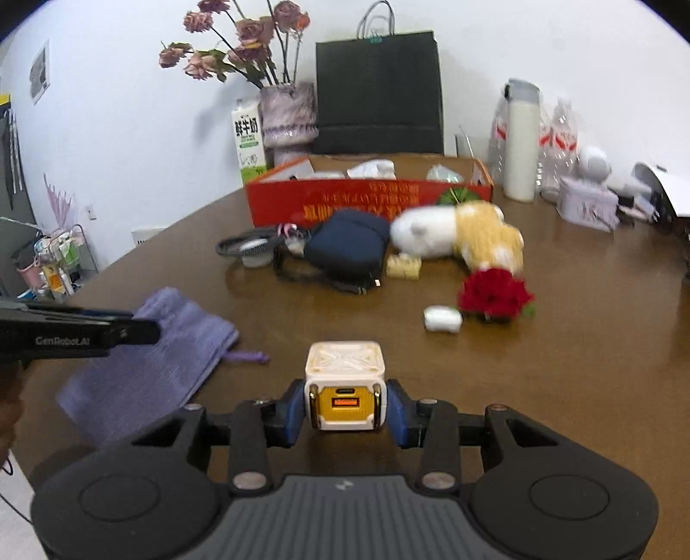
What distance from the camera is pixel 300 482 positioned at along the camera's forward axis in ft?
0.181

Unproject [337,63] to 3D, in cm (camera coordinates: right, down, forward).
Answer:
(-1.9, -49.1, 50.5)

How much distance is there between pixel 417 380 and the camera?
19.7 cm

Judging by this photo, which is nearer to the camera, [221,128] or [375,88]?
[375,88]

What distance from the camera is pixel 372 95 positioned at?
525 mm

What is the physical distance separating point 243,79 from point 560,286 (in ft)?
2.829

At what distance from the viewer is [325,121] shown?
58.2cm

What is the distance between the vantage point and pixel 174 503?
0.143 feet

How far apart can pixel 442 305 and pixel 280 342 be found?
0.134 meters

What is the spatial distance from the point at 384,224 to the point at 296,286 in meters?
0.120

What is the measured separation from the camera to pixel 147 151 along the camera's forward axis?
0.888 metres

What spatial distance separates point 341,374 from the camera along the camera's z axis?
4.89 inches

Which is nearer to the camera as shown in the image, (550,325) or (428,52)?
(550,325)

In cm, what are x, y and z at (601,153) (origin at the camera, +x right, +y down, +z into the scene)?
(52.9, -32.3, 44.8)

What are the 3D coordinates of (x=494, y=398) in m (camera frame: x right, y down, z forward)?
(0.091, 0.055, 0.177)

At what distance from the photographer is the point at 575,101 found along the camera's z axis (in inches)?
17.52

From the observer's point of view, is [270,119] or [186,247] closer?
[186,247]

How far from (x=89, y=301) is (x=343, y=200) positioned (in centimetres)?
37.4

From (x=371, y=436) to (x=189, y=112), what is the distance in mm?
1028

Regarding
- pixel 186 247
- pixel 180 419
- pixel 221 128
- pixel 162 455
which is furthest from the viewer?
pixel 221 128

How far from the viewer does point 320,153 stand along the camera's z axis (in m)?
0.624

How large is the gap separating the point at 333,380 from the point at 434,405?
4.3 centimetres

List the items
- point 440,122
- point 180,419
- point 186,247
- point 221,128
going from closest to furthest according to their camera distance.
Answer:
point 180,419 < point 186,247 < point 440,122 < point 221,128
